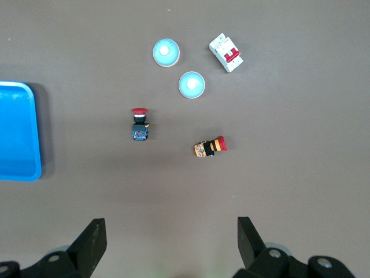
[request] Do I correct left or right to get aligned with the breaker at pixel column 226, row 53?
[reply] right
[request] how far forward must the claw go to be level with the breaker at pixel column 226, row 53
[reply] about 331 mm
